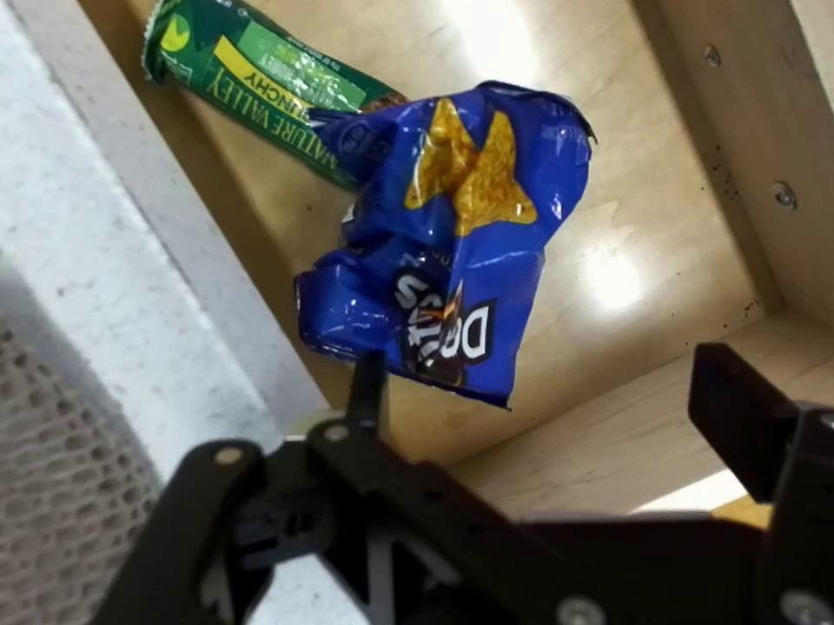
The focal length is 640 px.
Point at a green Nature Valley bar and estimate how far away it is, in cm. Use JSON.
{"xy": [251, 77], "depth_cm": 26.6}
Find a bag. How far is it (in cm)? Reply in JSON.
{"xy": [469, 234], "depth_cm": 20.2}
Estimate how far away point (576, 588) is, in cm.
7.4
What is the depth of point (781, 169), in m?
0.240
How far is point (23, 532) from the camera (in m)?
0.130
